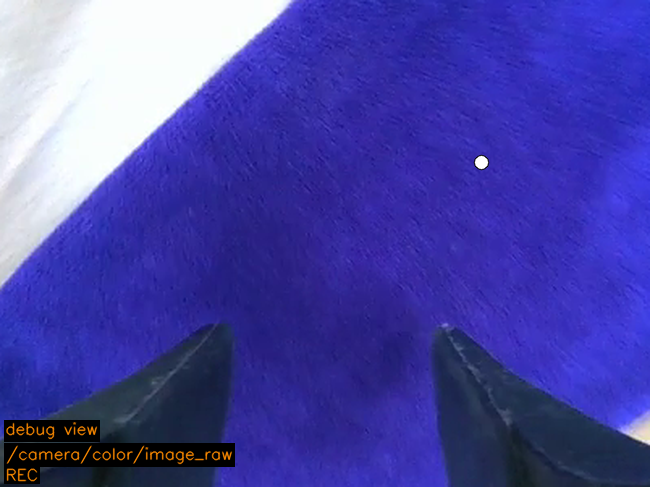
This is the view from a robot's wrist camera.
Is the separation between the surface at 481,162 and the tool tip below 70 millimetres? yes
